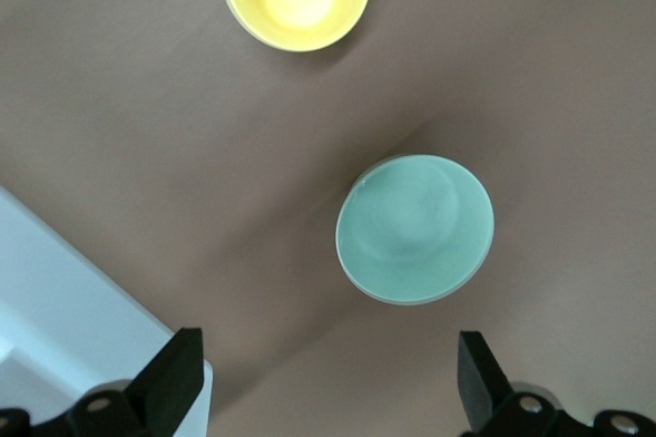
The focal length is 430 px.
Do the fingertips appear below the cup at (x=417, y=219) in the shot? Yes.
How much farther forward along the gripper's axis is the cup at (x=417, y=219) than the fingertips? It's 20.2 cm.
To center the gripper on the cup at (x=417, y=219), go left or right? Right, that's it.
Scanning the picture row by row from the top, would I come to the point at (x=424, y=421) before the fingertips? No.
